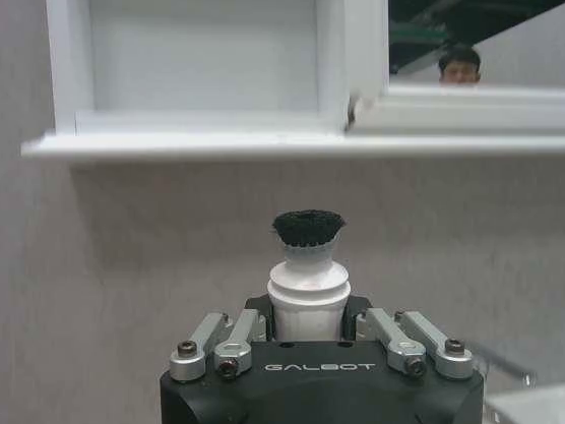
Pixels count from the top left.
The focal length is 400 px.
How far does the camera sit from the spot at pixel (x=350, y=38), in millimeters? about 417 mm
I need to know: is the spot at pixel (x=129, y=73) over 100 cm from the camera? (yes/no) no
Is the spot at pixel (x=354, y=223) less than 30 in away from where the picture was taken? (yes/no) yes
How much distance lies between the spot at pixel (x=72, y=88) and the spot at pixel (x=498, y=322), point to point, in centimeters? about 65.1 cm
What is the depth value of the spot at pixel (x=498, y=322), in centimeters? about 61.6 cm
